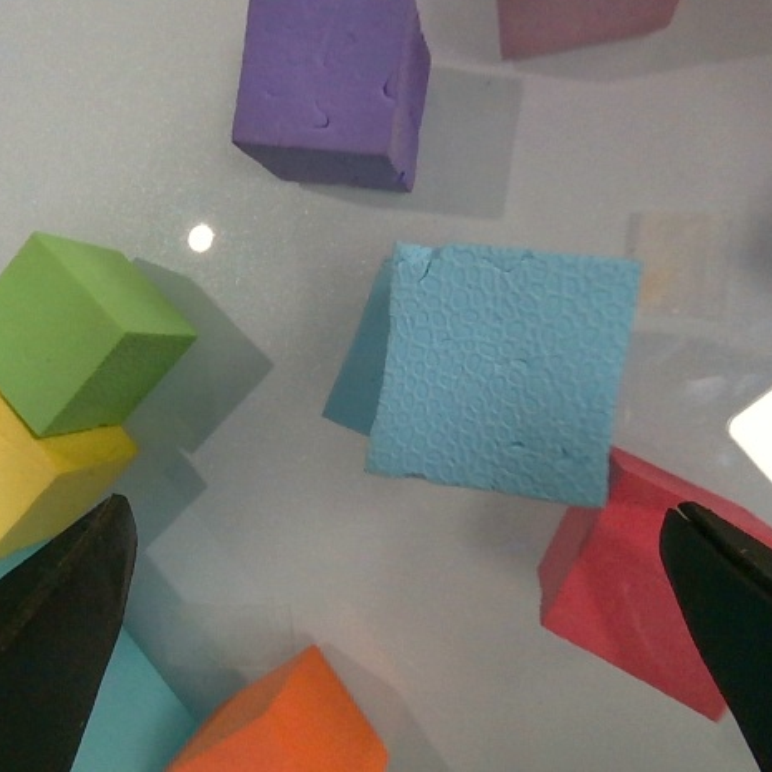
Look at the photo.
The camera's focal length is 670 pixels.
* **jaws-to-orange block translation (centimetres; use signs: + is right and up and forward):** (-2.3, -16.7, +7.5)
